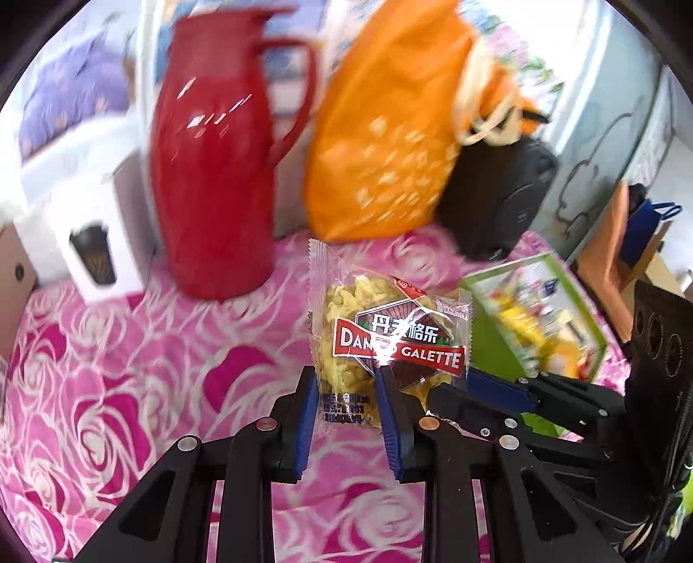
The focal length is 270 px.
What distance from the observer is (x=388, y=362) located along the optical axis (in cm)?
13.1

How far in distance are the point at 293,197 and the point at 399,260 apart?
174 mm

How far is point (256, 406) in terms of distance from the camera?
20.6 centimetres

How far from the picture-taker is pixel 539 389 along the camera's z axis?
12.8cm

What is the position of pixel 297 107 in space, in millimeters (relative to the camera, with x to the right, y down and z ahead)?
(-59, -231, 248)

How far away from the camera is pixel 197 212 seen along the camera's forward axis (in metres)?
0.20

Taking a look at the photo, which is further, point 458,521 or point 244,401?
point 244,401

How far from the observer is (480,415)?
0.11 metres

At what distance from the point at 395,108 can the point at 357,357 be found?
25.0 cm

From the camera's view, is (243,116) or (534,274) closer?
(243,116)

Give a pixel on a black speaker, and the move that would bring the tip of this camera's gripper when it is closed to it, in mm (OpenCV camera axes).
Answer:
(498, 204), offset (210, -174, 181)

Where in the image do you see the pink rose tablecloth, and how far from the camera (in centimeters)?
(130, 390), 17.3 centimeters

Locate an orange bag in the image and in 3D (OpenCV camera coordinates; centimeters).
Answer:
(390, 143), at (4.7, -17.8, 25.6)

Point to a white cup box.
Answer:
(91,243)

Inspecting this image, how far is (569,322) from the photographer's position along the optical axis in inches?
11.60

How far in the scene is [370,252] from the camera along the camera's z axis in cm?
35.3

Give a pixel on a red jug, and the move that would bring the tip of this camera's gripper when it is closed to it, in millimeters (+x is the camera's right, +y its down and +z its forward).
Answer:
[217, 186], offset (-113, -136, 65)

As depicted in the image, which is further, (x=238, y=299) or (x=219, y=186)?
(x=238, y=299)

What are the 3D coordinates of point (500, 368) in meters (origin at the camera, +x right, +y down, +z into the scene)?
(0.165, 0.069, 0.249)

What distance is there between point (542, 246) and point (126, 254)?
2.680 ft

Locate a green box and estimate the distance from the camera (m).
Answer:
(490, 347), 0.258 m

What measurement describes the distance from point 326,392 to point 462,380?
0.08 metres

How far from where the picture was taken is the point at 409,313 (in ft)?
0.45
